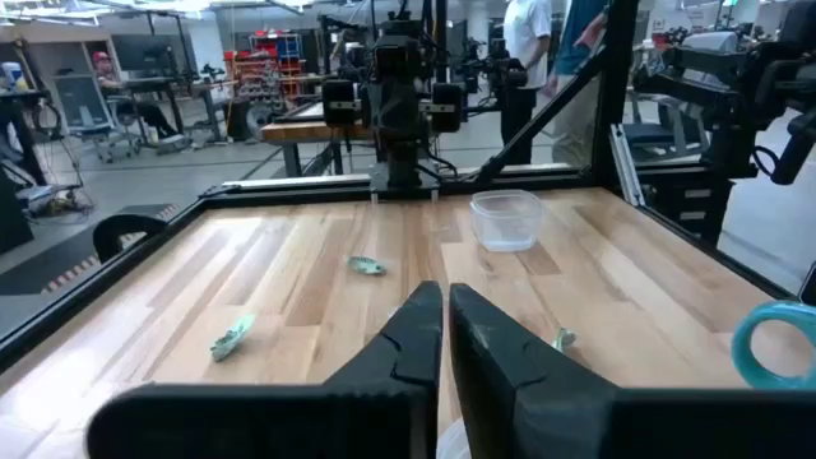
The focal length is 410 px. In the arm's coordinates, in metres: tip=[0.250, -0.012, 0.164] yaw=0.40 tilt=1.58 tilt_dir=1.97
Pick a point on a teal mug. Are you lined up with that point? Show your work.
Teal mug: at (794, 313)
Spot straight below the gripper: below the image
Gap right in the image ≈ 0.217 m
Gap up in the image ≈ 0.120 m
Image right, in the arm's axes = (cos(yaw), sin(yaw)) = (cos(0.40), sin(0.40)) = (0.921, 0.389)
Image up, in the arm's axes = (-sin(yaw), cos(yaw)) = (-0.389, 0.921)
Move = gap right × image right + gap up × image up = 0.217 × (0.921, 0.389) + 0.120 × (-0.389, 0.921) = (0.153, 0.195) m
New position = tip + move = (0.250, -0.012) + (0.153, 0.195) = (0.403, 0.183) m
Distance to move = √(0.153² + 0.195²) = 0.248 m
Lined up (within 0.02 m)? 0.248 ≥ 0.02, so no
